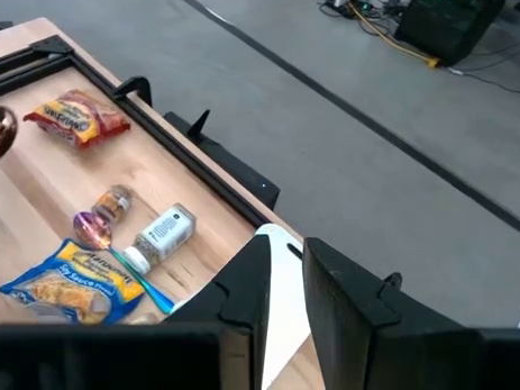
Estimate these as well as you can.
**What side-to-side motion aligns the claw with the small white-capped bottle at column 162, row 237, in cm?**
14.2 centimeters left to line up with the small white-capped bottle at column 162, row 237.

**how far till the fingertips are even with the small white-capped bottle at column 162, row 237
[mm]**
The small white-capped bottle at column 162, row 237 is 364 millimeters ahead.

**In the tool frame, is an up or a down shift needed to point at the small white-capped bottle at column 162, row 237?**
In the end effector's frame, pointing straight at the small white-capped bottle at column 162, row 237 requires the gripper to move down.

